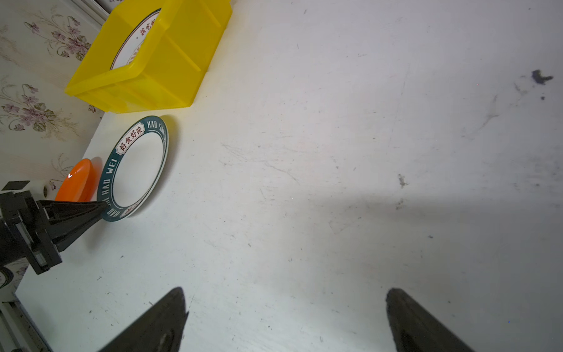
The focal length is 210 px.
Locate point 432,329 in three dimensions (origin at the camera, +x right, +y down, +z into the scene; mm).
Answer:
(49, 46, 67)

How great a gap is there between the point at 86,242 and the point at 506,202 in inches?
22.47

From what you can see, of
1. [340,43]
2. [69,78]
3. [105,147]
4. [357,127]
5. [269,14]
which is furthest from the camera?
[69,78]

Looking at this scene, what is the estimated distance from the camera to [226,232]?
233 mm

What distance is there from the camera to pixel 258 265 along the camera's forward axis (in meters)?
0.200

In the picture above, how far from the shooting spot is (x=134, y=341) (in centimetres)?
6.4

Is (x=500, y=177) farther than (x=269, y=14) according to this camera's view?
No

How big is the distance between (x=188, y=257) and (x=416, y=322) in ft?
0.786

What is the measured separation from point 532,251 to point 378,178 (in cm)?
9.2

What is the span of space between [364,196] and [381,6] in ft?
0.691

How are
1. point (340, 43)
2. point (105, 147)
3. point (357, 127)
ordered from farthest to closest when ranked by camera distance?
point (105, 147)
point (340, 43)
point (357, 127)

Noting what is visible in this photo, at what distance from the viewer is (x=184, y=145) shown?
338mm

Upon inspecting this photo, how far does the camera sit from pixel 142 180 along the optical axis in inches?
14.30

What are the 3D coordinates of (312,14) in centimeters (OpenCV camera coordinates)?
(4.3, -20.9, 29.4)

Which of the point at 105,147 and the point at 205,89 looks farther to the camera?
the point at 105,147

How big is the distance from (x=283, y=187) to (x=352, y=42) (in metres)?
0.175

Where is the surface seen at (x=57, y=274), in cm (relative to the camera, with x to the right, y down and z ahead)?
(-42.3, 17.4, 39.9)

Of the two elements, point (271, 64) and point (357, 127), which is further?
point (271, 64)

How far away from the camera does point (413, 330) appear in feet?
0.220

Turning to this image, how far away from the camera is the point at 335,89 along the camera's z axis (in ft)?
0.749

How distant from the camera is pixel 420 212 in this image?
0.495 feet

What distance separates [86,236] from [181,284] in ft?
0.967

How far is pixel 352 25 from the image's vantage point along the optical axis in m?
0.250
